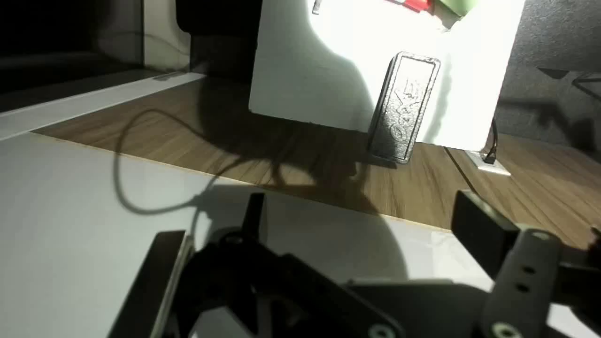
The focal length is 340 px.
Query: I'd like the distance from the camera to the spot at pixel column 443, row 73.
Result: 42 centimetres
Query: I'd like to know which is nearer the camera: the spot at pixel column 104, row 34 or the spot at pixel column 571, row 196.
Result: the spot at pixel column 571, row 196
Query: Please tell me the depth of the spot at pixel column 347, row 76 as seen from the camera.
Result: 44 centimetres
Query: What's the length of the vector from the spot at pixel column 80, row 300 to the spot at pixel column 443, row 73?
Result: 48 centimetres
